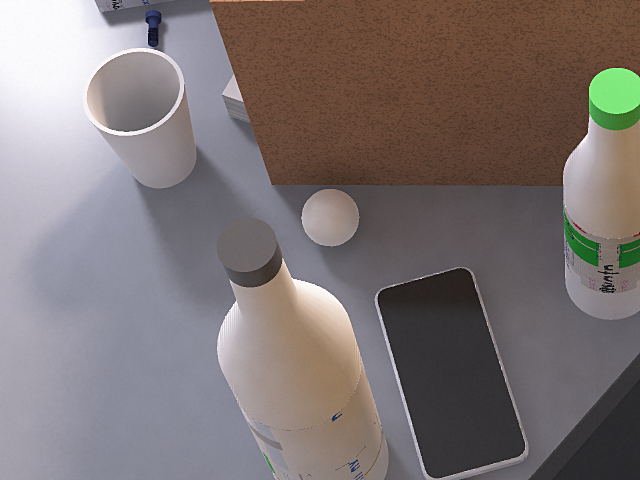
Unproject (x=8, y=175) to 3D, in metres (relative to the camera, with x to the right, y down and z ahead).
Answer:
(-0.231, -0.048, 1.189)

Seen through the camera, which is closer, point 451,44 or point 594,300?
point 451,44

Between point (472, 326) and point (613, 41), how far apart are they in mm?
220

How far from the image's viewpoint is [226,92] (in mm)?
1160

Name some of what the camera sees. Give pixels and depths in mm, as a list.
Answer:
- bolt (153, 26): 1222 mm
- ball (330, 217): 1089 mm

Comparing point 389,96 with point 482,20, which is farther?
point 389,96

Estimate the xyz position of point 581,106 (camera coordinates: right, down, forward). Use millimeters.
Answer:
(167, -85, 1026)

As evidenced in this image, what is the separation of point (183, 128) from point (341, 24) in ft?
0.615

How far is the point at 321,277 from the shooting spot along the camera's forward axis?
111.1 centimetres

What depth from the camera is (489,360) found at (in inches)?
41.52

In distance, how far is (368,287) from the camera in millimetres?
1102

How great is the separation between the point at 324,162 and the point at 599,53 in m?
0.228

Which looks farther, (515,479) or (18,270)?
(18,270)

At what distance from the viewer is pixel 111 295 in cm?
112.8

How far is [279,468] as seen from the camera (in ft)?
3.188

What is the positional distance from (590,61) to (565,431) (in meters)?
0.238

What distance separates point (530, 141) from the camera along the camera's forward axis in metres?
1.069

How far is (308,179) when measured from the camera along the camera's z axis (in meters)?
1.140
